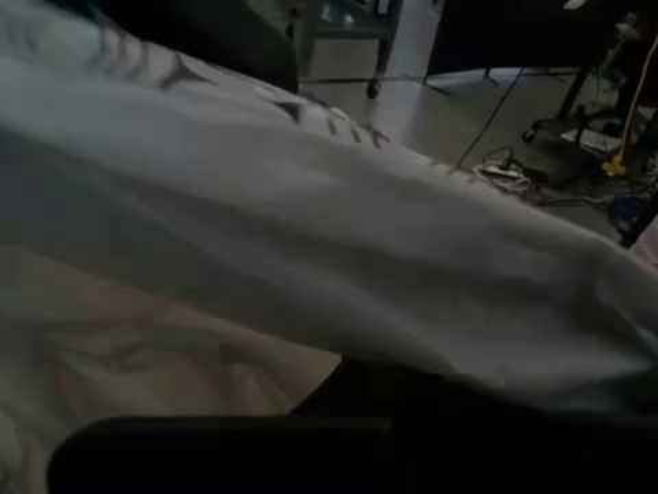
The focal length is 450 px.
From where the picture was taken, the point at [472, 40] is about 296 cm away.
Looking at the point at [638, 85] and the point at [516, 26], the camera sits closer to the point at [638, 85].
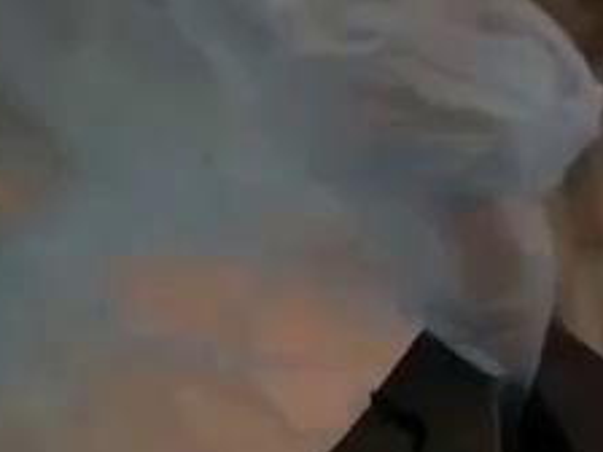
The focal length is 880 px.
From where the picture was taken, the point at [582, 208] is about 234 cm away.
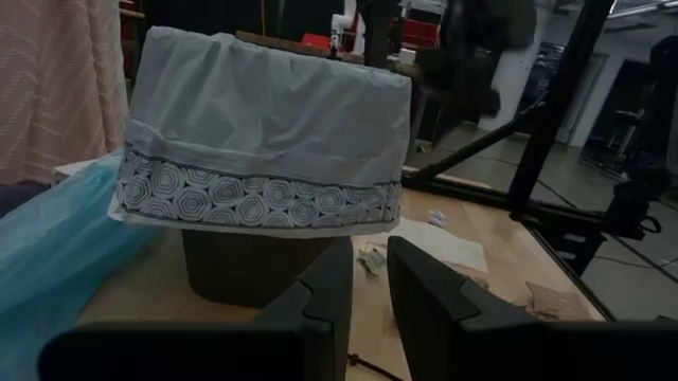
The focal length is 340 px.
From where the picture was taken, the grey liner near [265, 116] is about 23 cm away.
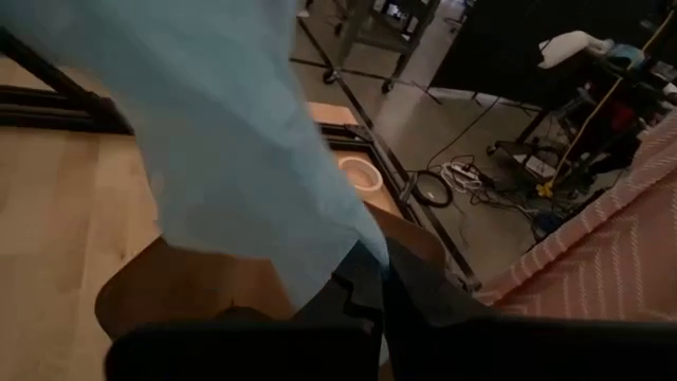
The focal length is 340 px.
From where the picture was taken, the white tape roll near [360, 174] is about 72 cm away.
